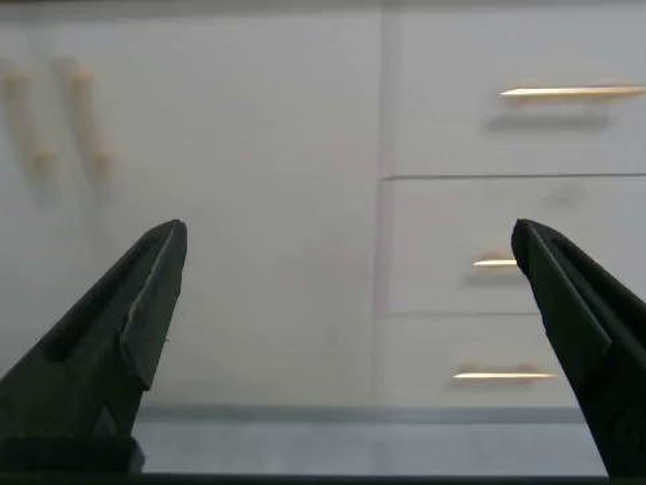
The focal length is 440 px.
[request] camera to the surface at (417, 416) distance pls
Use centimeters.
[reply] 80 centimeters.
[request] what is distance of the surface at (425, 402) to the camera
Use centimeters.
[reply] 80 centimeters.
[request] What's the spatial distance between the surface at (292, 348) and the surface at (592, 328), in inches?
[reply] 27 inches.
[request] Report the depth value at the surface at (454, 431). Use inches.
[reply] 31 inches.
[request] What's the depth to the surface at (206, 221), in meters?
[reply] 0.63 meters.
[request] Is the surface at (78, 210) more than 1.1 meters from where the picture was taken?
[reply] No.
